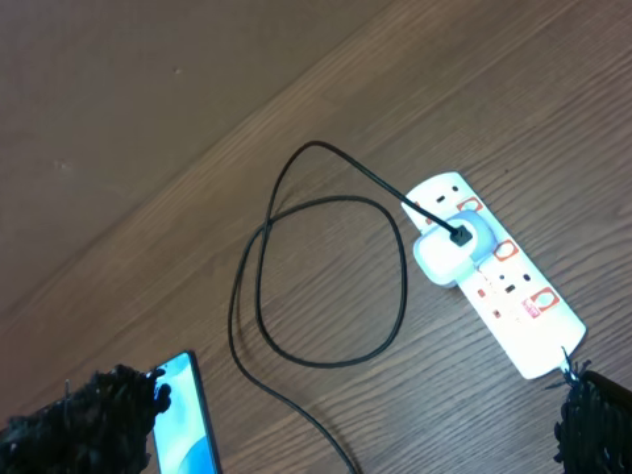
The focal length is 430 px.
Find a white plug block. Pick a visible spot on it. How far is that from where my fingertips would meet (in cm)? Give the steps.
Where the fingertips would meet: pixel (362, 392), depth ~ 9.5 cm
White plug block: pixel (523, 310), depth ~ 36.4 cm
Ahead = object depth - fingertip depth = 36.4 - 9.5 = 26.9 cm
Right of the fingertips ~ 13.7 cm
Down from the fingertips ~ 2.9 cm
Straight-line distance = sqrt(ahead**2 + right**2 + down**2) = sqrt(26.9**2 + 13.7**2 + 2.9**2) = 30.3 cm
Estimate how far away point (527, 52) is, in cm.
46.0
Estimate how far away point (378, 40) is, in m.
0.54
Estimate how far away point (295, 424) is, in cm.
43.9
